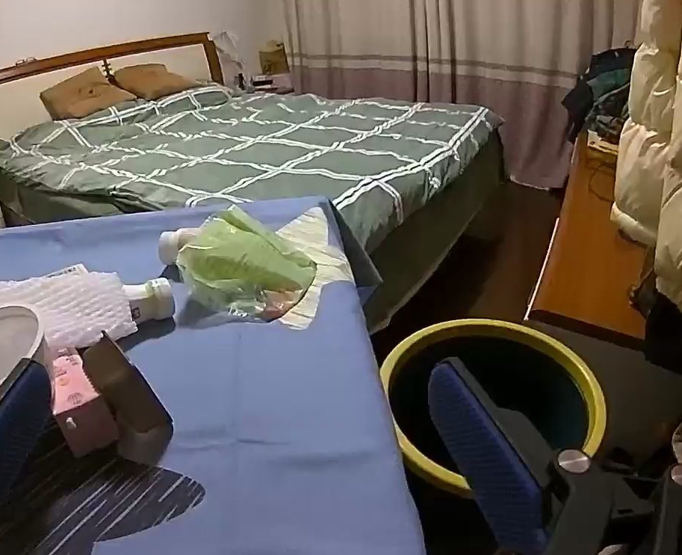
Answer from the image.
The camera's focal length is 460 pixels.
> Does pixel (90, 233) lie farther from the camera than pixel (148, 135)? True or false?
false
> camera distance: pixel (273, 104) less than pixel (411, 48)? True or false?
true
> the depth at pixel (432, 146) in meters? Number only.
1.62
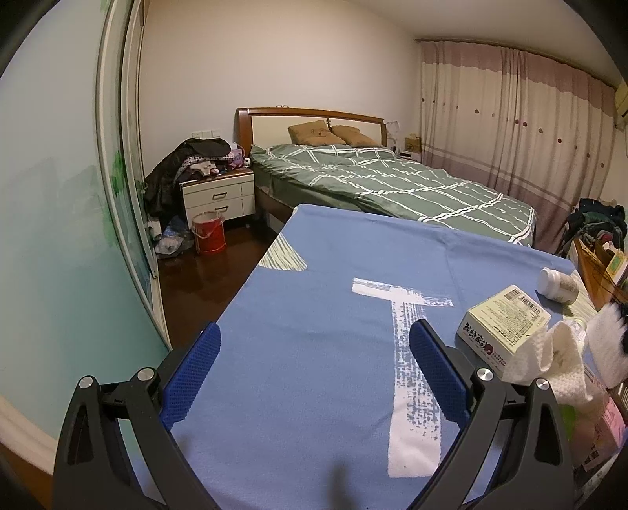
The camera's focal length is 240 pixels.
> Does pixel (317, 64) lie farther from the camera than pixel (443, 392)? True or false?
true
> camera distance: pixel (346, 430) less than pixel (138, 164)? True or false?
true
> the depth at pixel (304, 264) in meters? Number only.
0.29
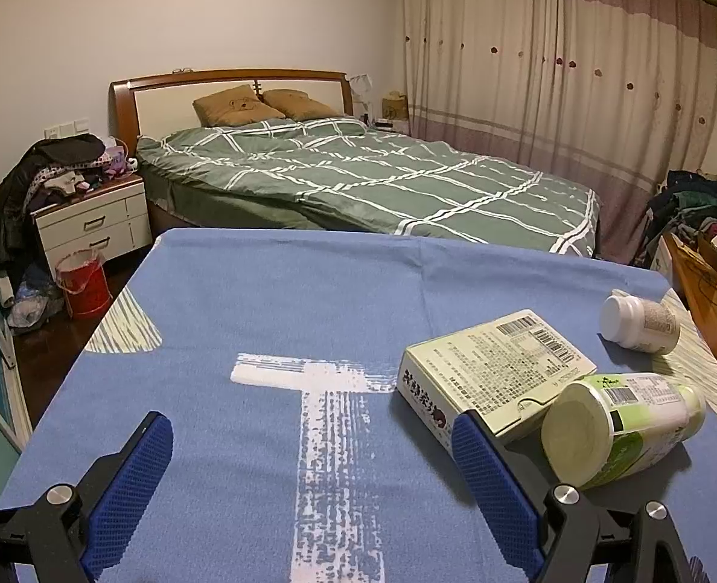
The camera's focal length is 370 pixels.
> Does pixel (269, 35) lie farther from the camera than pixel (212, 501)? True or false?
true
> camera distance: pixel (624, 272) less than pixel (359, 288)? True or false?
false
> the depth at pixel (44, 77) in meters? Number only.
1.18
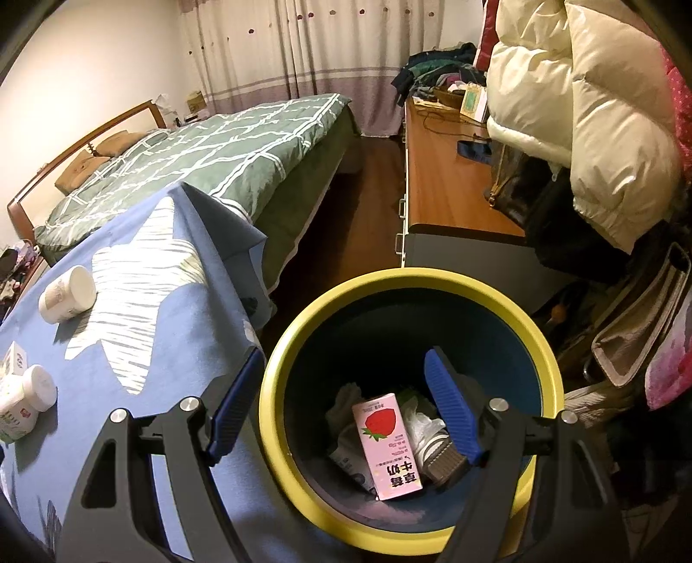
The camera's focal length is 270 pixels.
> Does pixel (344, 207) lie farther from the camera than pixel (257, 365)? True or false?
true
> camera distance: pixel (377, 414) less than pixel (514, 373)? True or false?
false
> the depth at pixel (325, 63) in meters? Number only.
1.98
